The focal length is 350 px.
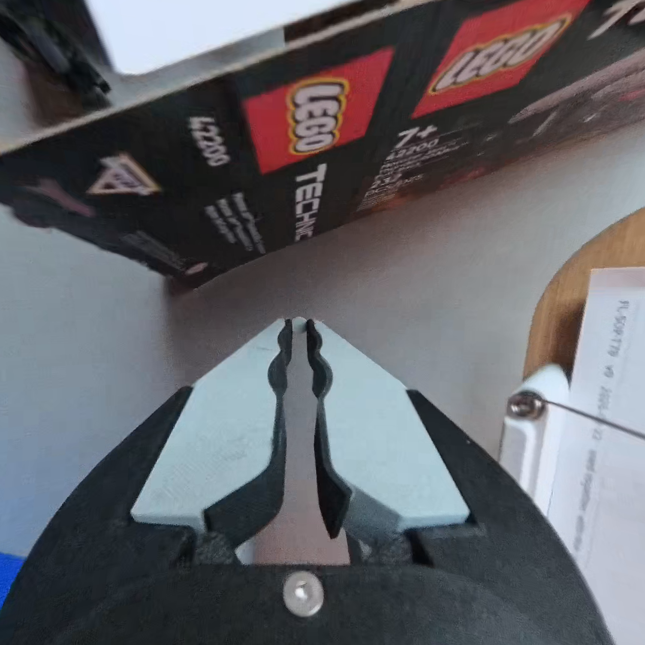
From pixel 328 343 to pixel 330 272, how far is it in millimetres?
92

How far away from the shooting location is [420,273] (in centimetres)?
20.6

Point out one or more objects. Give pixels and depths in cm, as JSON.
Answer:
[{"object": "black Lego box", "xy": [290, 144], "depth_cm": 8.8}, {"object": "round wooden board", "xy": [558, 301], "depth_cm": 14.4}]

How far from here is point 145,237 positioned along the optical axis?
10.6 cm

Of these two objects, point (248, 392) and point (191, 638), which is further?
point (248, 392)

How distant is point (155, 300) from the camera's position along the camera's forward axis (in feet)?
0.631

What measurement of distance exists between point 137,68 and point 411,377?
18.5cm

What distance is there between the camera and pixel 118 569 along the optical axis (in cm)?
5.0

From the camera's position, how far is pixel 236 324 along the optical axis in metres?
0.197

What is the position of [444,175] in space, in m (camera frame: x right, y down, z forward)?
(0.056, -0.066, 0.172)

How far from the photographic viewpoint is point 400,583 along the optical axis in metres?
0.048

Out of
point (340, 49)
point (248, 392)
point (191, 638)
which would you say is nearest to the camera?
point (191, 638)

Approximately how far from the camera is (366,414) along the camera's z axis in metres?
0.086

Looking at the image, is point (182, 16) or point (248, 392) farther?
point (248, 392)

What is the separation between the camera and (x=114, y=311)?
190mm

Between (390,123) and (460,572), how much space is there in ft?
0.333

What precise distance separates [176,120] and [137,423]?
0.179 meters

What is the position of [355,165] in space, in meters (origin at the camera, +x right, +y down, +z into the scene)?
(0.010, -0.049, 0.116)
